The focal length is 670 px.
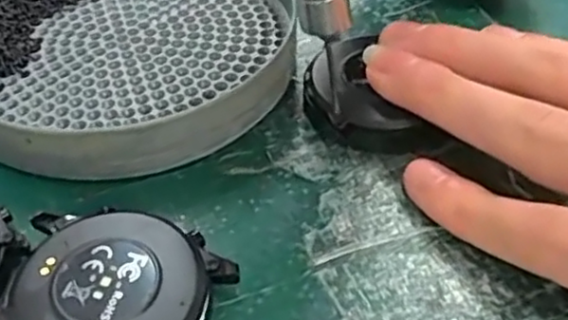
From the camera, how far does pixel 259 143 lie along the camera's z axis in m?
0.193

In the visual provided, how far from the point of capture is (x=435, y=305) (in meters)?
0.156

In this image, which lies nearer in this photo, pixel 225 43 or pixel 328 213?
pixel 328 213

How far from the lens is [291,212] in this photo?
0.579ft

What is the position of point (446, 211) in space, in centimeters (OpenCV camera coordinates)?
(3.9, 1.2, 16.5)

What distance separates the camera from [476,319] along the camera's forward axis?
0.503ft

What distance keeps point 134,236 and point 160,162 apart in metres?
0.030

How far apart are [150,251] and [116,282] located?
11 millimetres

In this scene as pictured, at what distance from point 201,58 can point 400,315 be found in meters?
0.101

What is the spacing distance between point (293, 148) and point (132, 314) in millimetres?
71

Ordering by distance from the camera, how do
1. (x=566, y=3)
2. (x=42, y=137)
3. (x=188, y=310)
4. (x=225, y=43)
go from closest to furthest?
(x=188, y=310), (x=42, y=137), (x=225, y=43), (x=566, y=3)

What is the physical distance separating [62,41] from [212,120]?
72 mm

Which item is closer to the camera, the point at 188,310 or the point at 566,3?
the point at 188,310

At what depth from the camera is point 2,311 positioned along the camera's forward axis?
0.478ft

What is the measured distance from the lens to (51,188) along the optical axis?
18.1 centimetres

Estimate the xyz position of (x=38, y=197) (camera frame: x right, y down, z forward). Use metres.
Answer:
(-0.067, 0.010, 0.179)

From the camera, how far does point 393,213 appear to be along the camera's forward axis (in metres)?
0.176

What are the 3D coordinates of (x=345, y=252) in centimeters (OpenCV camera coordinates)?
(1.5, 2.3, 16.7)

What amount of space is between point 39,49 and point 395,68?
0.376 feet

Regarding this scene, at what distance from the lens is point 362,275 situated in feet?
0.533

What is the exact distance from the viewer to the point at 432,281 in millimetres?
161

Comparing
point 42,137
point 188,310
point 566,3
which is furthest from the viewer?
point 566,3

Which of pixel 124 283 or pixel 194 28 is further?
pixel 194 28
